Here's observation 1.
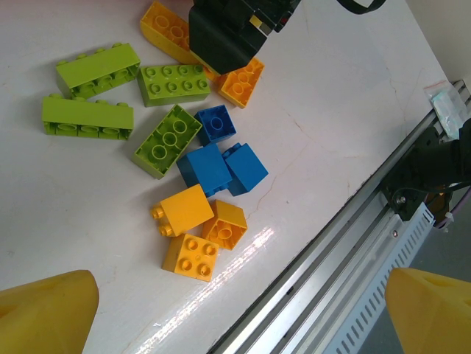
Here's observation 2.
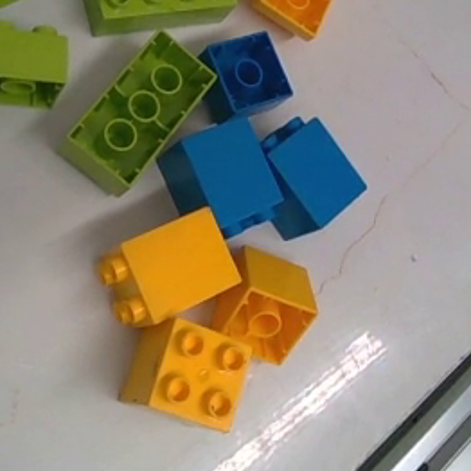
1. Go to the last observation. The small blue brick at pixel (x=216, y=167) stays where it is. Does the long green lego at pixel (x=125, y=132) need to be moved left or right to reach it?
right
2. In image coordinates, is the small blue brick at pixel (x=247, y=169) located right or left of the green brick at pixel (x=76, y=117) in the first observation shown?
right
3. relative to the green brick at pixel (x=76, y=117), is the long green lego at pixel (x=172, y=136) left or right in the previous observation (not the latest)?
right
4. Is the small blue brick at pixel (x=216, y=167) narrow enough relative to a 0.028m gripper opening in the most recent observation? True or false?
false
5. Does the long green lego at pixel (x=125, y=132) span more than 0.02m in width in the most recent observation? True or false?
true
